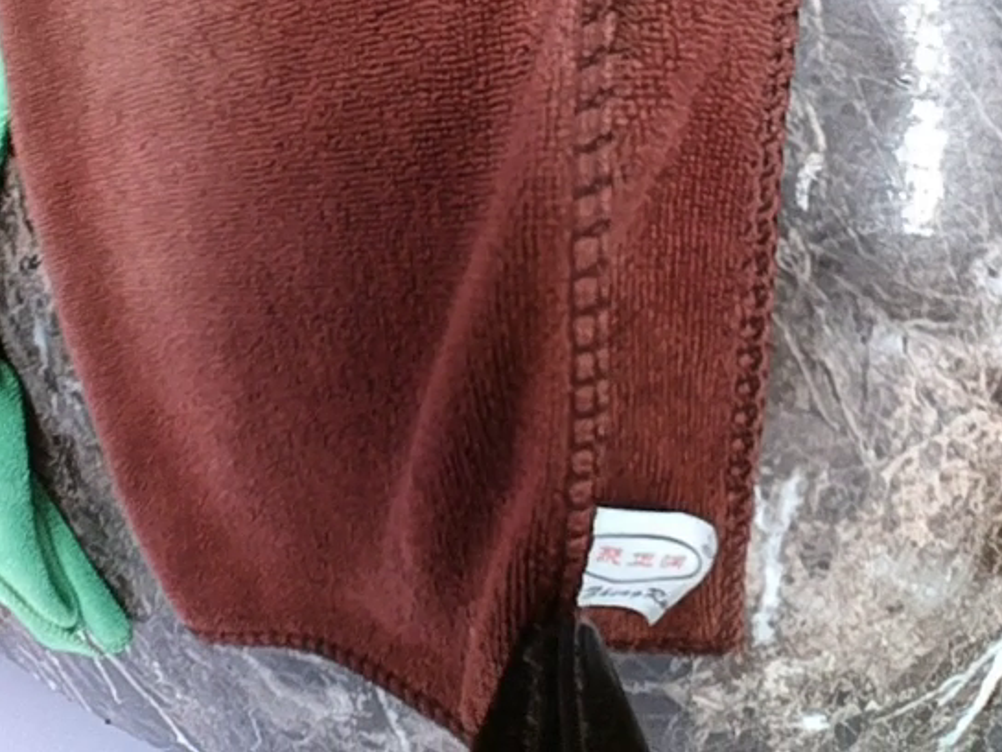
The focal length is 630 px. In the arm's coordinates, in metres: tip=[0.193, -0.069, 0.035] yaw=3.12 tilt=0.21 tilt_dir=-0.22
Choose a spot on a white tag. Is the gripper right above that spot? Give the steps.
White tag: pixel (647, 557)
Going straight down, the gripper lands at: (577, 578)
Gap right in the image ≈ 0.013 m
Gap up in the image ≈ 0.005 m
Image right, in the arm's axes = (cos(yaw), sin(yaw)) = (cos(3.12), sin(3.12)) = (-1.000, 0.022)
Image up, in the arm's axes = (-sin(yaw), cos(yaw)) = (-0.022, -1.000)
Move = gap right * image right + gap up * image up = 0.013 * (-1.000, 0.022) + 0.005 * (-0.022, -1.000) = (-0.013, -0.005) m
New position = tip + move = (0.193, -0.069) + (-0.013, -0.005) = (0.180, -0.074) m
Length of the move = sqrt((-0.013)^2 + (-0.005)^2) = 0.014 m
Lined up (within 0.02 m)? 0.014 < 0.02, so yes
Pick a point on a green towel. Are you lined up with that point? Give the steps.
Green towel: pixel (30, 563)
Going straight down, the gripper lands at: (577, 578)
Gap right in the image ≈ -0.172 m
Gap up in the image ≈ -0.039 m (as if seen from straight overhead; perspective puts the point's pixel above the landing spot)
Image right, in the arm's axes = (cos(yaw), sin(yaw)) = (cos(3.12), sin(3.12)) = (-1.000, 0.022)
Image up, in the arm's axes = (-sin(yaw), cos(yaw)) = (-0.022, -1.000)
Move = gap right * image right + gap up * image up = -0.172 * (-1.000, 0.022) + (-0.039) * (-0.022, -1.000) = (0.173, 0.035) m
New position = tip + move = (0.193, -0.069) + (0.173, 0.035) = (0.366, -0.034) m
Length of the move = sqrt(0.173^2 + 0.035^2) = 0.177 m
Lined up (within 0.02 m)? 0.177 >= 0.02, so no
